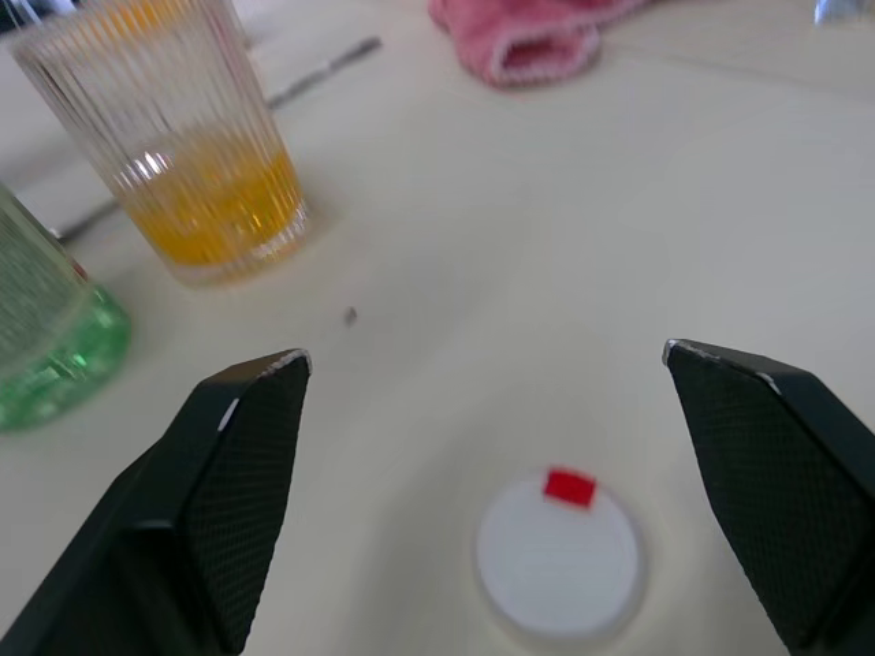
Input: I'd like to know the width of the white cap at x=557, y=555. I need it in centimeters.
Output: About 3.5 cm.
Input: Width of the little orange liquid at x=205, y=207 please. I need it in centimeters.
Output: About 6.4 cm.
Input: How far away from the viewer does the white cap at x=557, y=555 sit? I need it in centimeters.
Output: About 11.7 cm.
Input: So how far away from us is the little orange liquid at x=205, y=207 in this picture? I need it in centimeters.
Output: About 20.0 cm.
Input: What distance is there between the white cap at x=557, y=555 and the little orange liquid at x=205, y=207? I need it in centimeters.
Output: About 16.8 cm.
